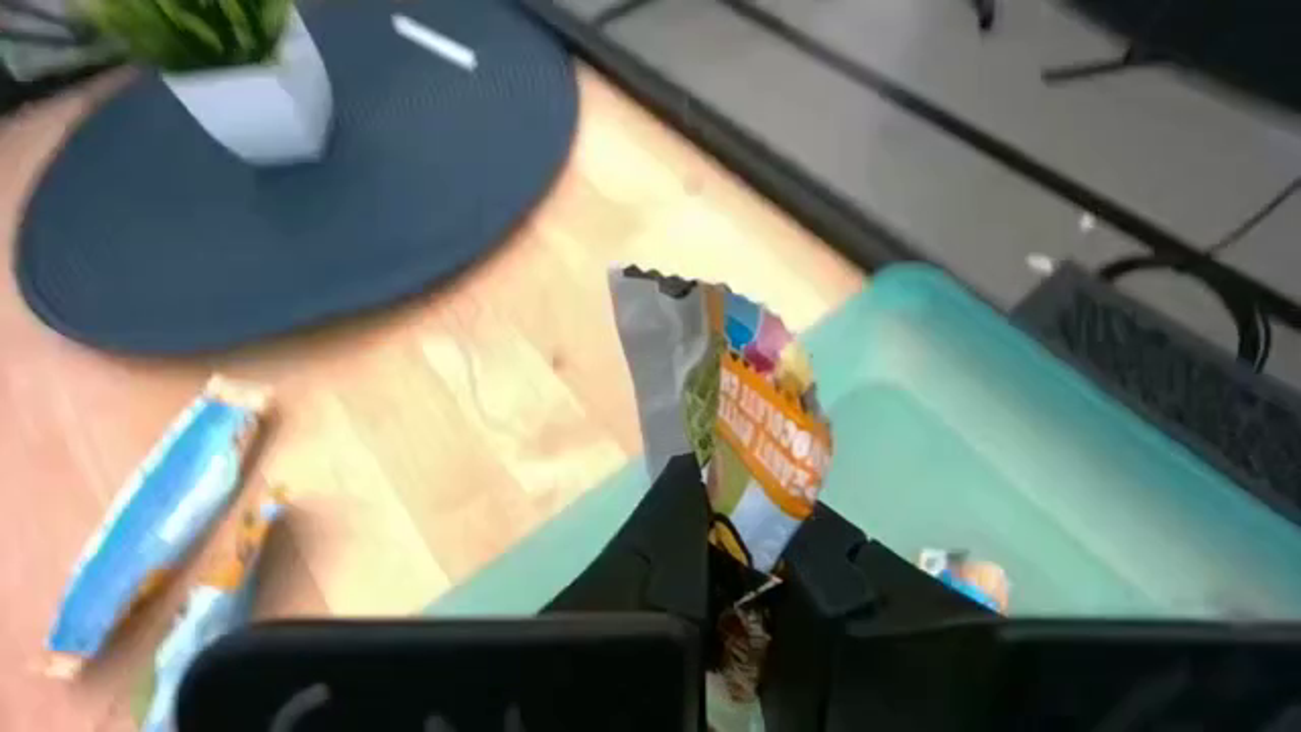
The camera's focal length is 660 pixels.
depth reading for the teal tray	28 cm
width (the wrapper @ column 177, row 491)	4 cm
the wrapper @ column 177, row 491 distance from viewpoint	30 cm
